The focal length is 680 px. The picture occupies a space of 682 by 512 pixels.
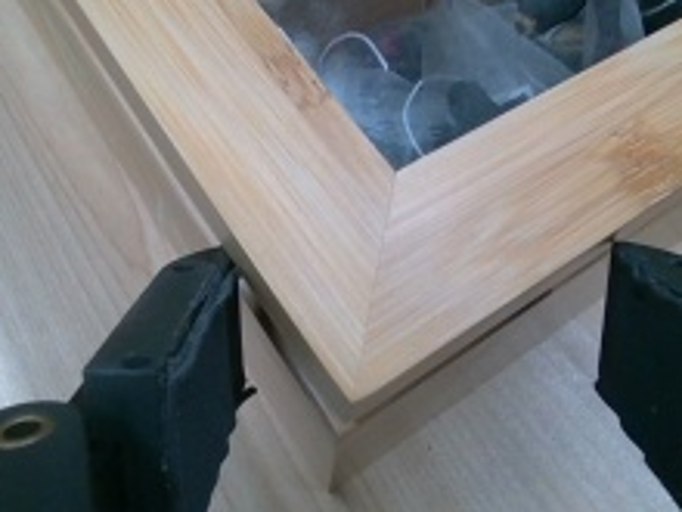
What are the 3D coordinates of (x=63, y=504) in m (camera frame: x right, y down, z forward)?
(-0.023, 0.020, 0.056)

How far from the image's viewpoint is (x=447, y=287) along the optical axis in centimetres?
7.8

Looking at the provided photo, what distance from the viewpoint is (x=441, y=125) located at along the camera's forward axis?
5.14 inches

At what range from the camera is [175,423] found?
69mm

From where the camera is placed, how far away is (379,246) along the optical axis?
0.079 m

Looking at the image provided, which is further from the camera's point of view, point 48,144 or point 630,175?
point 48,144

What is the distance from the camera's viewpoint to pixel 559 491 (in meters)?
0.167

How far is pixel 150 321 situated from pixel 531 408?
12.6 centimetres

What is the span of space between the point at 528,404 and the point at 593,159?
10.4 cm

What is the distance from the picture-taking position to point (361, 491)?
0.542 feet

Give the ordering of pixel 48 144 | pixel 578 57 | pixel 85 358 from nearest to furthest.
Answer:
pixel 578 57
pixel 85 358
pixel 48 144

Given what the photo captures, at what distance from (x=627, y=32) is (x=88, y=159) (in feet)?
0.494

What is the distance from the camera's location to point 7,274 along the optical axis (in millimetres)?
185

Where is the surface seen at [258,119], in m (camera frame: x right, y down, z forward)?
(-0.010, -0.017, 0.086)

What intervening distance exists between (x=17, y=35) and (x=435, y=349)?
0.663 feet

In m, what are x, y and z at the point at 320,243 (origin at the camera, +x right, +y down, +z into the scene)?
(-0.002, -0.001, 0.079)

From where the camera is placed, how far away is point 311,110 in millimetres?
86

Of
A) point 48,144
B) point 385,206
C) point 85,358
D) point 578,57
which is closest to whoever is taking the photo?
point 385,206

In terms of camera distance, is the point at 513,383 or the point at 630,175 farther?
the point at 513,383

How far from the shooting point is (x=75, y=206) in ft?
0.639

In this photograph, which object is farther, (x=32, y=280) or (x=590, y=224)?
(x=32, y=280)

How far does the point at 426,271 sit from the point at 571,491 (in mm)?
116
